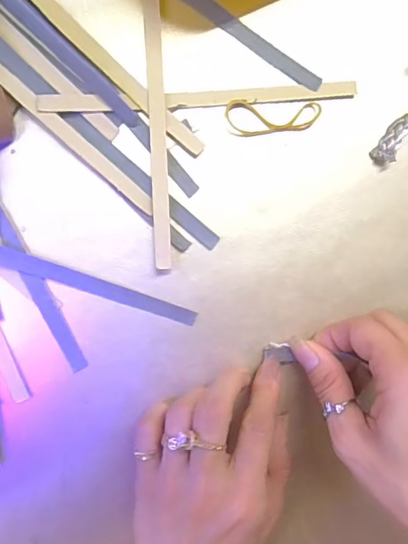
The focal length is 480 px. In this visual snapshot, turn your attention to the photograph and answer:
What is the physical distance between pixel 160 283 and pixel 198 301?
0.94 inches

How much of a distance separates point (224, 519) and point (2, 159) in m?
0.216

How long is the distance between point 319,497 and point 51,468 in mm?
161

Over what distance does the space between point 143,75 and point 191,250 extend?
97mm

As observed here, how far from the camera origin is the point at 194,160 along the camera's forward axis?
0.893ft

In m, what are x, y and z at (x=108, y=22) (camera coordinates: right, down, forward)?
(-0.051, -0.134, 0.266)

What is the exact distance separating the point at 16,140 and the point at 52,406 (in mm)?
146

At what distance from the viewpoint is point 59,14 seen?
25.6 centimetres

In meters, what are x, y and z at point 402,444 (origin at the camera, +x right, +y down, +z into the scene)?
(0.090, 0.079, 0.214)

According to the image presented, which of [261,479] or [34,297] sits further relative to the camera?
[34,297]

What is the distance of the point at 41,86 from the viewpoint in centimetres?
25.6

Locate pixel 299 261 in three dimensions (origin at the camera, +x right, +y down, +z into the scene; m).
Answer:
(0.056, -0.006, 0.279)

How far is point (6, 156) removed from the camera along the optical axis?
0.862ft

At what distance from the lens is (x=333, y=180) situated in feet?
0.927

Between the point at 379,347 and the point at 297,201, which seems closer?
the point at 379,347

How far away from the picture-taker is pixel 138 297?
0.274m

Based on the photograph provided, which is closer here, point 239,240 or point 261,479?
point 261,479

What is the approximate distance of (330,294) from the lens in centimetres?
28.2

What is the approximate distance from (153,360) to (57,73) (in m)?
0.162

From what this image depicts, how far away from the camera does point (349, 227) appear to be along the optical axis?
283mm

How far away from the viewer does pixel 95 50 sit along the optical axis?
0.261 m
